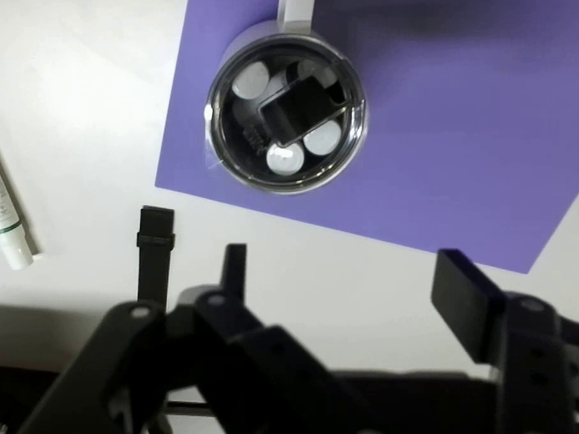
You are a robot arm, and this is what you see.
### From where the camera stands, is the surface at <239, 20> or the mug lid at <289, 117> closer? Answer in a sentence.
Of the surface at <239, 20> and the mug lid at <289, 117>, the one in front from the camera's view is the mug lid at <289, 117>.

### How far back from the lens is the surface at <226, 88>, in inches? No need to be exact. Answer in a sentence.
In camera coordinates, the surface at <226, 88> has a depth of 9 in.

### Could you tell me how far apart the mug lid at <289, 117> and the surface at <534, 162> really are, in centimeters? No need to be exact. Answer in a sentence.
distance from the mug lid at <289, 117> to the surface at <534, 162> is roughly 23 cm

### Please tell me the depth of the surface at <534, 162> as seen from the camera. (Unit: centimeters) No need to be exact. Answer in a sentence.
The estimated depth of the surface at <534, 162> from the camera is 38 cm.

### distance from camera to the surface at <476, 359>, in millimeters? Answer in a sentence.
The estimated depth of the surface at <476, 359> from the camera is 142 mm.

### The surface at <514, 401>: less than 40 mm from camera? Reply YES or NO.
NO

